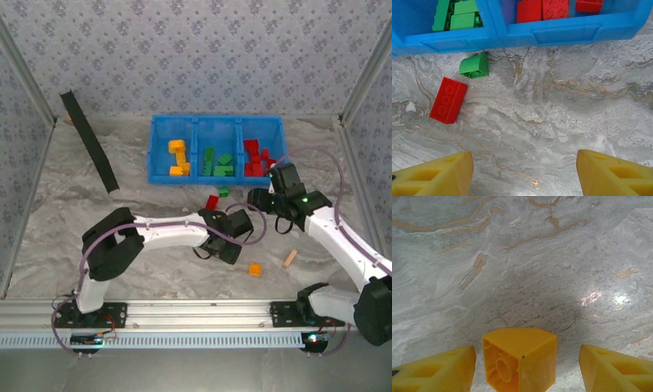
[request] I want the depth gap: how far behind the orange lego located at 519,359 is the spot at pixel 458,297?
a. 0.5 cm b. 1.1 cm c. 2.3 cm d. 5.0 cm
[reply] c.
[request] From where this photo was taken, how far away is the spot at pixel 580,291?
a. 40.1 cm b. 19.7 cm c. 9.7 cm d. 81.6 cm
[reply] c.
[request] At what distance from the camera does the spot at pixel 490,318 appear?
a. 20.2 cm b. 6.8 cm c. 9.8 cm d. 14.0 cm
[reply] c.
